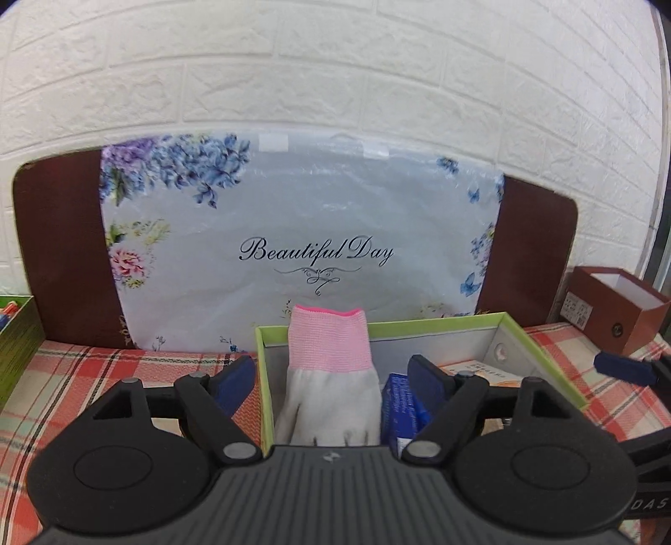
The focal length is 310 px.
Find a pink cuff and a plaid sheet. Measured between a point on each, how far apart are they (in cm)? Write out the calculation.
Pink cuff: at (329, 341), depth ≈ 26.3 cm
Plaid sheet: at (73, 369), depth ≈ 28.5 cm
Gap across the image ≈ 33.3 cm
Depth gap = 28.5 - 26.3 = 2.2 cm
Straight-line distance = √(gap across the image² + depth gap²) = √(33.3² + 2.2²) = 33.4 cm
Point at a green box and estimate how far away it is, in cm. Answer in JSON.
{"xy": [466, 337], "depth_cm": 33.4}
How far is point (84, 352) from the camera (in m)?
0.32
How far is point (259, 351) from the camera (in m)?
0.24
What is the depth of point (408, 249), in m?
0.37
